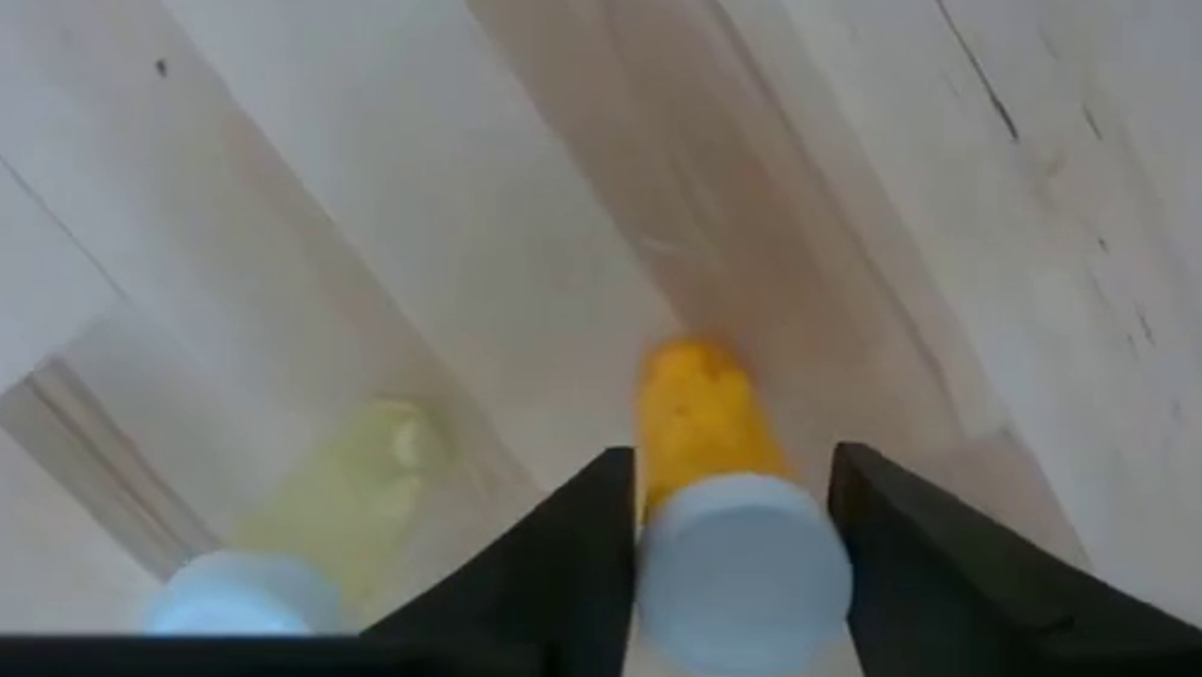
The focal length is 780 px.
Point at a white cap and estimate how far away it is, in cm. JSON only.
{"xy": [743, 557], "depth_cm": 8.9}
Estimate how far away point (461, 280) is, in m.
0.146
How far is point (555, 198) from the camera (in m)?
0.140
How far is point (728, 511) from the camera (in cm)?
8.8
